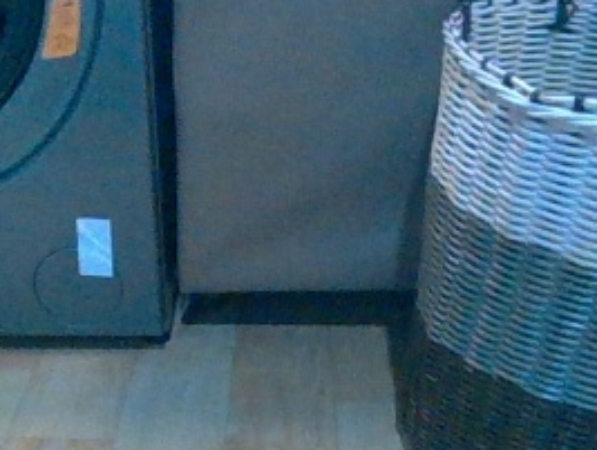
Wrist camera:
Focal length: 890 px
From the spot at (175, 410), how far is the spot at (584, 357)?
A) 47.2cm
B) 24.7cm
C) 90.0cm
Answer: A) 47.2cm
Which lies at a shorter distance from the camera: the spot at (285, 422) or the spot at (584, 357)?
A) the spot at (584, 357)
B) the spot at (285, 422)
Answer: A) the spot at (584, 357)
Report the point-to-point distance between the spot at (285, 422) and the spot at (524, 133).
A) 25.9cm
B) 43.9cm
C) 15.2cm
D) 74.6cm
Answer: B) 43.9cm
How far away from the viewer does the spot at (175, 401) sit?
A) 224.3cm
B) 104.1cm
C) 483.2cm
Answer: B) 104.1cm
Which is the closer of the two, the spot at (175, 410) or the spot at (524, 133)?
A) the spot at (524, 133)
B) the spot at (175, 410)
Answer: A) the spot at (524, 133)
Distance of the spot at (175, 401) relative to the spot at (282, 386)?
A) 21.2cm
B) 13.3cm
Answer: B) 13.3cm
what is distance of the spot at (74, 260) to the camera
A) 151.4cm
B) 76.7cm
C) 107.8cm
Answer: C) 107.8cm
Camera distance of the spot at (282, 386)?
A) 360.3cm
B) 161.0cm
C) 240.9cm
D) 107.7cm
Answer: D) 107.7cm
